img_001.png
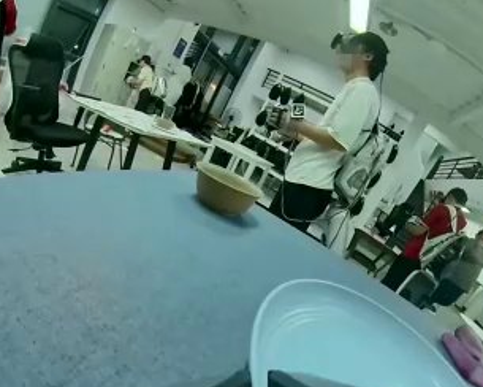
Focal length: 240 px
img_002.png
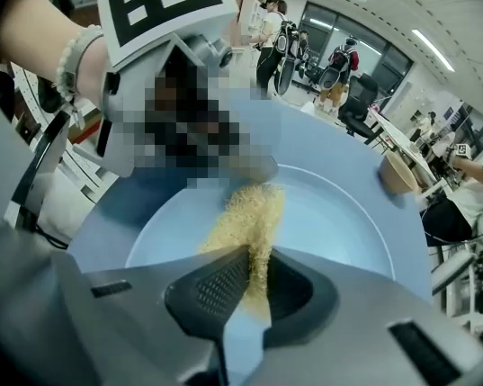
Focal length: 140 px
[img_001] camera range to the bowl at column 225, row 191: 34.5 centimetres
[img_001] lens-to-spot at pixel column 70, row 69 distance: 348.4 centimetres
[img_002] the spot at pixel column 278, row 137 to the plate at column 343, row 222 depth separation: 8.6 centimetres
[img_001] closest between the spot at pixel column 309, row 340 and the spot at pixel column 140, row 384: the spot at pixel column 140, row 384
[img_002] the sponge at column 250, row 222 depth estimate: 12.1 centimetres
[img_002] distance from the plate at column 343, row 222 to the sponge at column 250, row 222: 11.6 centimetres
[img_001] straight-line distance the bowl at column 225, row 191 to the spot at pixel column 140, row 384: 27.6 centimetres
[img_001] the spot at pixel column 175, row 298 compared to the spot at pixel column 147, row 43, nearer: the spot at pixel column 175, row 298
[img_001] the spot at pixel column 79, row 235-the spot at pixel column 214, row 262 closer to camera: the spot at pixel column 79, row 235
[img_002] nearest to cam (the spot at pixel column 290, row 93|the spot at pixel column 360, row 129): the spot at pixel column 360, row 129
